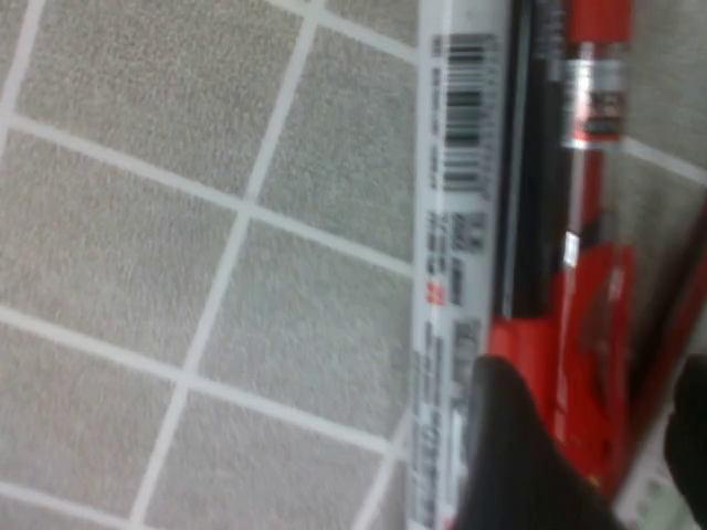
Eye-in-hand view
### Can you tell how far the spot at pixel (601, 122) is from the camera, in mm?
Its depth is about 118 mm.

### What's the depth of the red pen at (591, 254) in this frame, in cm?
About 12.3 cm from the camera.

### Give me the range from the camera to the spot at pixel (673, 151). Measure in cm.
It's about 13.4 cm away.

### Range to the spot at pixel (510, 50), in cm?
11.8 cm or so.

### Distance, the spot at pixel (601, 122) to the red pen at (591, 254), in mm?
Roughly 24 mm in a straight line.

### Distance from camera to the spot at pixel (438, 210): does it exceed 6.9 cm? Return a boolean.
true

